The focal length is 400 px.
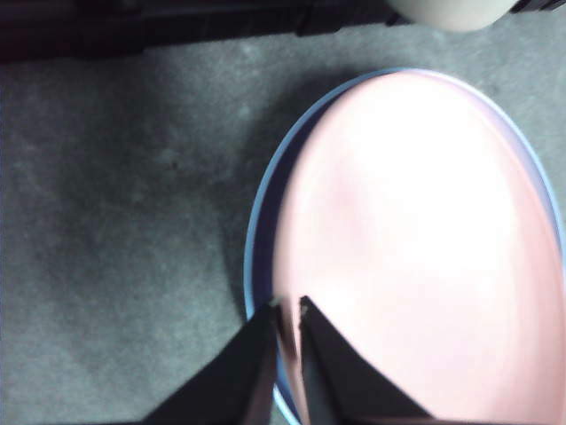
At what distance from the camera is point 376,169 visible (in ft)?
0.572

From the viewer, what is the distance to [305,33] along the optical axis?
20.6cm

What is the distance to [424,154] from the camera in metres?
0.197

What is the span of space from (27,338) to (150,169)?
7.9 cm

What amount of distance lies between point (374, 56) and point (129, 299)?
180 mm

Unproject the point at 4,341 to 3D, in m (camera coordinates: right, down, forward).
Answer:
(-0.102, 0.047, 0.149)

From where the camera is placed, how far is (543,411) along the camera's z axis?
21.3 centimetres

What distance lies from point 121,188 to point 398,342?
134mm

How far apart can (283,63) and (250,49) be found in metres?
0.018

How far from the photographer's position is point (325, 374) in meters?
0.080

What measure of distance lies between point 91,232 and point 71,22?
0.079 m

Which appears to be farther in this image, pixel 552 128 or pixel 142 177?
pixel 552 128

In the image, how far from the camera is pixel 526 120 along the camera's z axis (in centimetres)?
27.5

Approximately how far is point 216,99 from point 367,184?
0.081 meters

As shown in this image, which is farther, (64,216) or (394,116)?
(394,116)

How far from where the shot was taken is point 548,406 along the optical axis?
0.215 m

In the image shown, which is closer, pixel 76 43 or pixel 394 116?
pixel 76 43

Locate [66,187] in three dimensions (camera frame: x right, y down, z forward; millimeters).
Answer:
(-85, -10, 161)

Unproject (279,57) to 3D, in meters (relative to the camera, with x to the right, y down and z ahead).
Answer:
(-0.002, -0.078, 0.204)

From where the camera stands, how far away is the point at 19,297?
152 mm

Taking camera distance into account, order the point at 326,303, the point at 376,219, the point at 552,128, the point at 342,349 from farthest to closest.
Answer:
1. the point at 552,128
2. the point at 376,219
3. the point at 326,303
4. the point at 342,349

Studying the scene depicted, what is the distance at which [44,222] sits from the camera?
157 millimetres

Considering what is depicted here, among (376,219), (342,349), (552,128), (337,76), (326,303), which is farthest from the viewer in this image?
(552,128)
